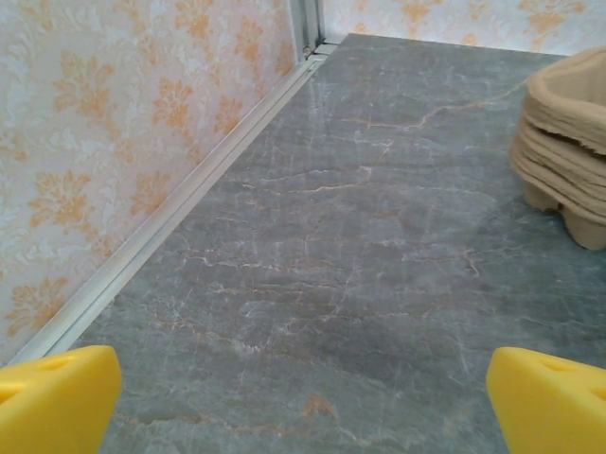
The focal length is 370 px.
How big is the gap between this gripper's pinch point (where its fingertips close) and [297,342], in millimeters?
148

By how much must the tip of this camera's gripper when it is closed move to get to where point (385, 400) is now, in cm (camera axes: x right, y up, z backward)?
(4.8, -6.3, -11.5)

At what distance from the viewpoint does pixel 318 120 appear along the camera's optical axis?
380mm

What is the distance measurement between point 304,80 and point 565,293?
33.9cm

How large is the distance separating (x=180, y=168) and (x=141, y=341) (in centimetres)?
21.9

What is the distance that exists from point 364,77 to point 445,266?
10.21 inches

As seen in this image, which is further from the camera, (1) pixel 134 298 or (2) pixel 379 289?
(1) pixel 134 298

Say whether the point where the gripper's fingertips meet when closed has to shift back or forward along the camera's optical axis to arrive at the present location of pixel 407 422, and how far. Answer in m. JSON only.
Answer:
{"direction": "forward", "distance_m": 0.106}

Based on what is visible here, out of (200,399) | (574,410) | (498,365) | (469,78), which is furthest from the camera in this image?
(469,78)

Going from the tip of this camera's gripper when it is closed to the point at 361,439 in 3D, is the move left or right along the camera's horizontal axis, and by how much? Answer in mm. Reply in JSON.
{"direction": "right", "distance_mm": 32}

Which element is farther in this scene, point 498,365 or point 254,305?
point 254,305

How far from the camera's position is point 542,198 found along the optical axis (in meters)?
0.26

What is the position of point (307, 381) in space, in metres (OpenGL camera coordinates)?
(0.005, -0.091, -0.221)

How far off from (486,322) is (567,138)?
0.12m

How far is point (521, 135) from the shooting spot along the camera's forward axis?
0.23 metres

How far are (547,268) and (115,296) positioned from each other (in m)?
0.31

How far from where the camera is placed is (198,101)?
40.9 centimetres

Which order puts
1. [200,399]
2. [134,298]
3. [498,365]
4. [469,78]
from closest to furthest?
1. [498,365]
2. [200,399]
3. [134,298]
4. [469,78]

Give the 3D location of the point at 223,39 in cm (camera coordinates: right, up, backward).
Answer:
(-8.3, 21.1, -41.4)

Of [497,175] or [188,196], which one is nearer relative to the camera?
[497,175]

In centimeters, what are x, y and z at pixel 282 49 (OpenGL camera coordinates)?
(-2.2, 24.8, -51.6)

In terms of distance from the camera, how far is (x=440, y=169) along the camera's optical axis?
0.31 metres

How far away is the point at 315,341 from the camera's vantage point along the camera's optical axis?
23.5cm

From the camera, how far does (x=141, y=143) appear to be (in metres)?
0.36

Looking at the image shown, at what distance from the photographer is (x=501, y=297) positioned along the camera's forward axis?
23.6 centimetres

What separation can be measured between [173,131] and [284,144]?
0.402 feet

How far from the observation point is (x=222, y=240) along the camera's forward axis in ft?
0.98
